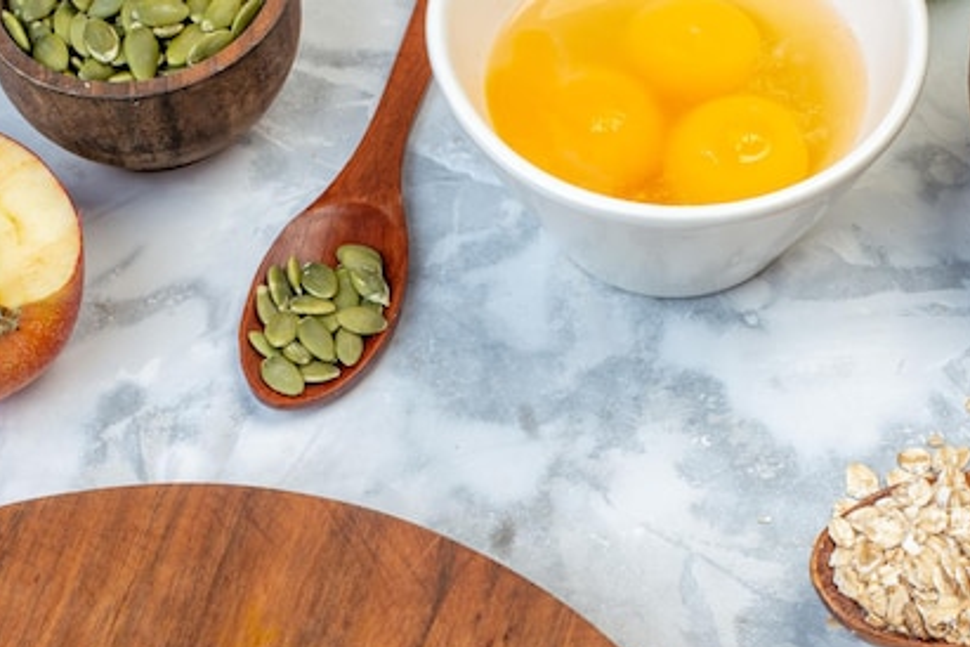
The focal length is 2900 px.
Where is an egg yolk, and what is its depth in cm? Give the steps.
Pixel: (735, 149)
Edge pixels: (666, 166), (803, 135)
Span in pixels = √((803 − 666)² + (166 − 135)²) = 140 px
True span ≈ 3.8 cm
Distance from the camera = focal length × true span ÷ span in pixels = 2900 × 3.8 ÷ 140 = 78.7 cm
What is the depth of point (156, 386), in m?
0.825
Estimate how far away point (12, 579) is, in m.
0.745
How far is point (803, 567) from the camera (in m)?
0.796
